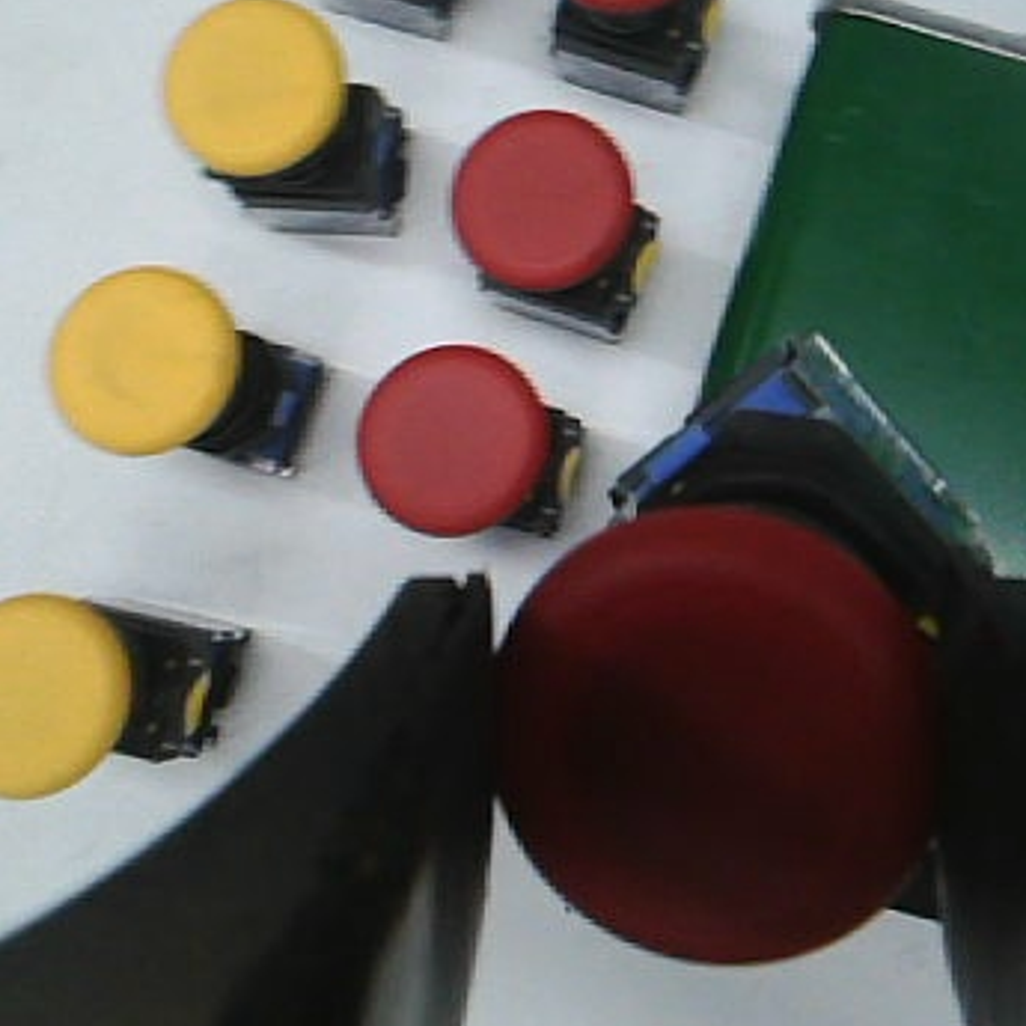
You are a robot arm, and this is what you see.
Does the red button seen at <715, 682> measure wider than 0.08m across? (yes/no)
no
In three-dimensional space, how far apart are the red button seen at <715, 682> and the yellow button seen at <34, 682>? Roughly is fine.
0.22m
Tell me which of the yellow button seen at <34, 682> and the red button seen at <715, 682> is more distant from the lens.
the yellow button
